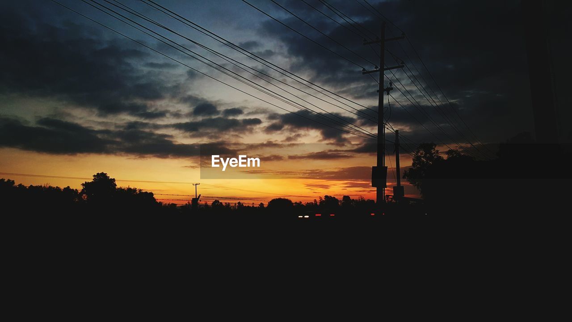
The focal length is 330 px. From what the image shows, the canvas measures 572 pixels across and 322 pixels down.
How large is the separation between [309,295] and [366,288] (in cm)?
187

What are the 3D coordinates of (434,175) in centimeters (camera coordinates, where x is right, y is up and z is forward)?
(2201, -216, 4916)

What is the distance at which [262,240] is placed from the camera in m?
18.7

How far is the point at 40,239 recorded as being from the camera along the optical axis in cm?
1523

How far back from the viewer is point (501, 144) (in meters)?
37.3

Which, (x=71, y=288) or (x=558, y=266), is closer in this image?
(x=71, y=288)

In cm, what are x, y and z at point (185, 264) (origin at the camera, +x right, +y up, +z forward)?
(-385, -399, 1270)

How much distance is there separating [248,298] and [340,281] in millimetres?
3335

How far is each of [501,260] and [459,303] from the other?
7733mm

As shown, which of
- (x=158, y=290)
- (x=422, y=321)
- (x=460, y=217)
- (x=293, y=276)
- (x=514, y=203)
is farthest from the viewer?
(x=460, y=217)

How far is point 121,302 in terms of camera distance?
8.52 m

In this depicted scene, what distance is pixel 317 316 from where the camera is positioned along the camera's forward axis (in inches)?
293

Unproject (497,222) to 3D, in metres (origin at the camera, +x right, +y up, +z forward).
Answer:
(16.15, -4.70, 25.31)

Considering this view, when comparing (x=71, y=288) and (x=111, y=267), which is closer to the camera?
(x=71, y=288)

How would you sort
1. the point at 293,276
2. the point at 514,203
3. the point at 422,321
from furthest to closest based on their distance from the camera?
the point at 514,203
the point at 293,276
the point at 422,321

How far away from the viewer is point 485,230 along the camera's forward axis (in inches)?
1000

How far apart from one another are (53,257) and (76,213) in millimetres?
9222

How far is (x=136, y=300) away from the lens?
868 cm

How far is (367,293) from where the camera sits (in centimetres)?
929

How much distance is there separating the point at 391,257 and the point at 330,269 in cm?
401

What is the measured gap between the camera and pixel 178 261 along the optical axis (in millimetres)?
13180

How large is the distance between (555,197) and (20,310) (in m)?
24.2

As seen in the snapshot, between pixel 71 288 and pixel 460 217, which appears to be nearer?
pixel 71 288
